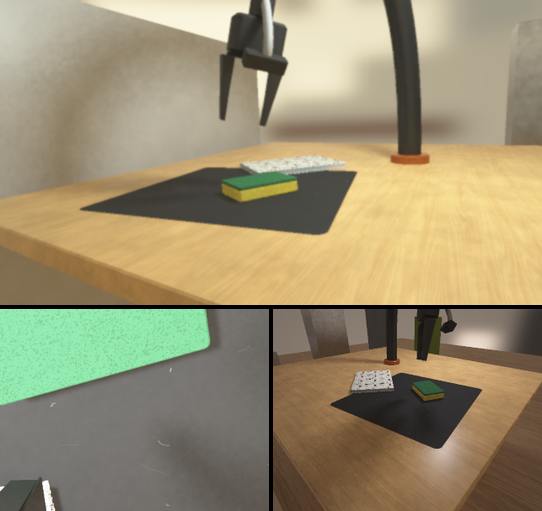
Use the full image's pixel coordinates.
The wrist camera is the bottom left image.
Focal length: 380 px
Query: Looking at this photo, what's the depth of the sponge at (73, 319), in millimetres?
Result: 175
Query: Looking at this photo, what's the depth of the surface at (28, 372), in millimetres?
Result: 184
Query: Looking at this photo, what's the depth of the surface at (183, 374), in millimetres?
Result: 223
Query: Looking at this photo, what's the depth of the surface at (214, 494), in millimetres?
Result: 275
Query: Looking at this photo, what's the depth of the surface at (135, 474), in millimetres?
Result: 255
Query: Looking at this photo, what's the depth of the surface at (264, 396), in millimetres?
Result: 239
